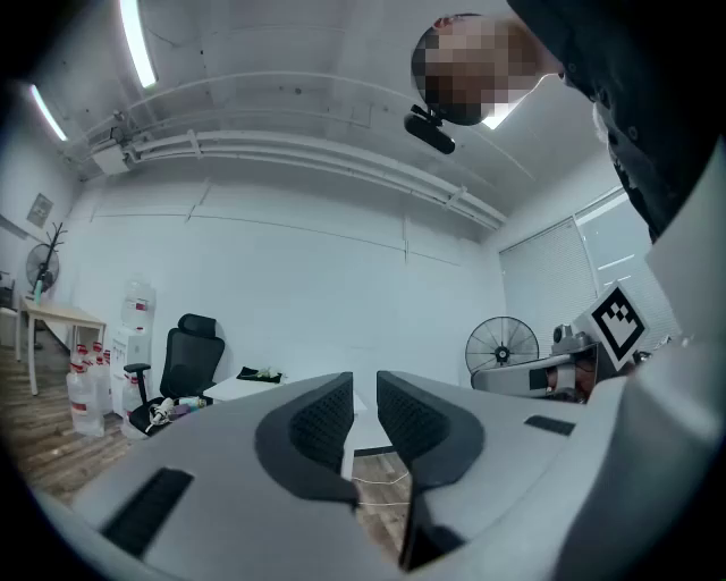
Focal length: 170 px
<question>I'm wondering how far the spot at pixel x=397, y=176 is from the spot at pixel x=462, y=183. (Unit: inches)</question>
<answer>48.7 in</answer>
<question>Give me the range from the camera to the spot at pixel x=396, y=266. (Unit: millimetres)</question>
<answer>1816 mm</answer>
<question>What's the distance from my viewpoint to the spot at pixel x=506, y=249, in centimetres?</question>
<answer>188.9 cm</answer>
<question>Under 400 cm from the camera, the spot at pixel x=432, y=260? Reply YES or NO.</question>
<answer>YES</answer>
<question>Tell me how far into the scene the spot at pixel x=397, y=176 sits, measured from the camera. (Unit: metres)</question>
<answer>1.543 m</answer>
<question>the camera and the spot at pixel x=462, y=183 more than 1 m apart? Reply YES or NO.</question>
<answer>YES</answer>
